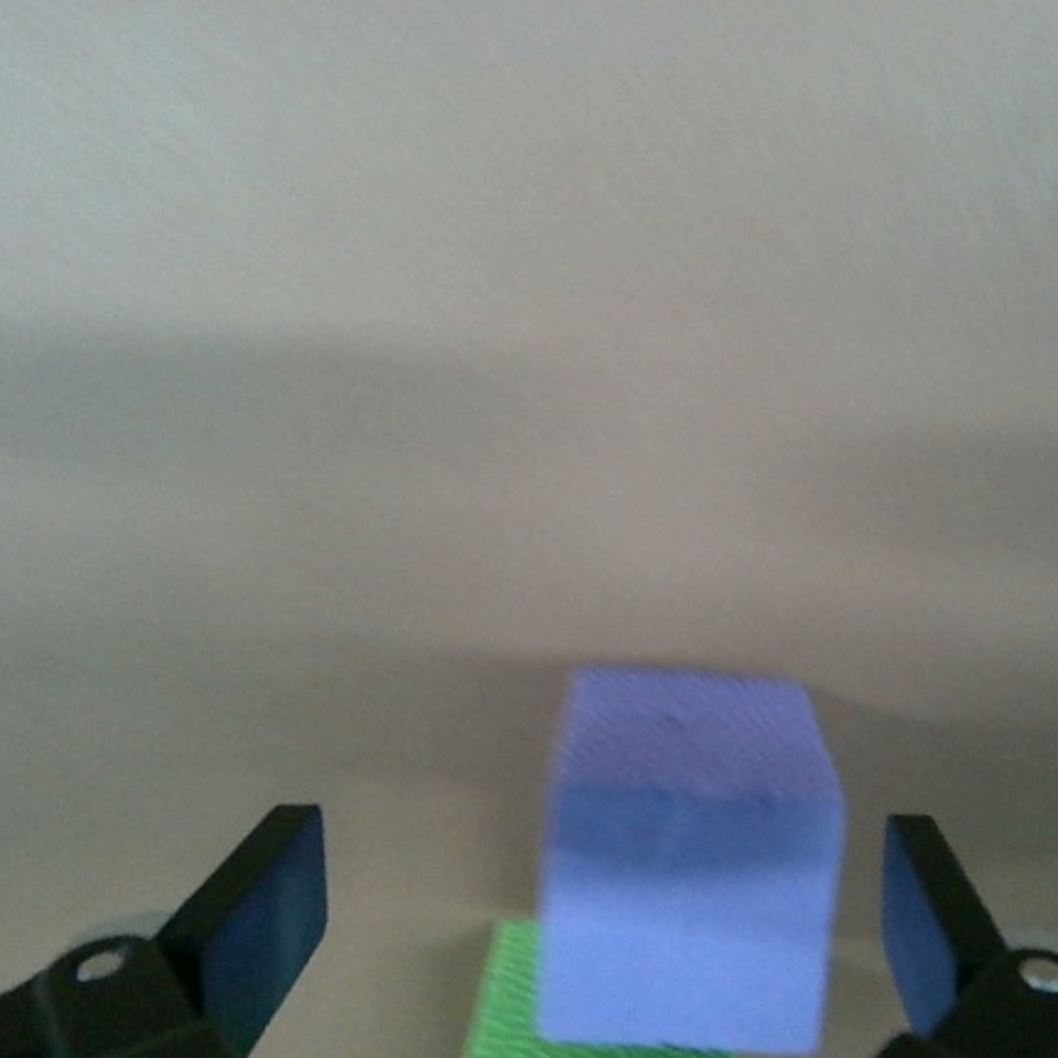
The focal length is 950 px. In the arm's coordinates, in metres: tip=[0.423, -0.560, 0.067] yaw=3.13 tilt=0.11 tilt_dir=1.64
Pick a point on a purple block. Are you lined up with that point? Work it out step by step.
Purple block: at (683, 884)
Going straight down, the gripper lands at: (611, 800)
Error right in the image ≈ 0.013 m
Error up in the image ≈ -0.018 m
Image right, in the arm's axes = (cos(yaw), sin(yaw)) = (cos(3.13), sin(3.13)) = (-1.000, 0.012)
Image up, in the arm's axes = (-sin(yaw), cos(yaw)) = (-0.012, -1.000)
Move = error right × image right + error up × image up = 0.013 × (-1.000, 0.012) + (-0.018) × (-0.012, -1.000) = (-0.013, 0.018) m
Target = tip + move = (0.423, -0.560) + (-0.013, 0.018) = (0.410, -0.542) m
Length of the move = √((-0.013)² + 0.018²) = 0.022 m
Lined up (within 0.02 m)? 0.022 ≥ 0.02, so no
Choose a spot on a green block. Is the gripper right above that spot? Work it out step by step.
Green block: at (514, 1022)
Going straight down, the gripper lands at: (611, 800)
Error right in the image ≈ -0.028 m
Error up in the image ≈ -0.079 m
Image right, in the arm's axes = (cos(yaw), sin(yaw)) = (cos(3.13), sin(3.13)) = (-1.000, 0.012)
Image up, in the arm's axes = (-sin(yaw), cos(yaw)) = (-0.012, -1.000)
Move = error right × image right + error up × image up = -0.028 × (-1.000, 0.012) + (-0.079) × (-0.012, -1.000) = (0.029, 0.079) m
Target = tip + move = (0.423, -0.560) + (0.029, 0.079) = (0.452, -0.481) m
Length of the move = √(0.029² + 0.079²) = 0.084 m
Lined up (within 0.02 m)? 0.084 ≥ 0.02, so no
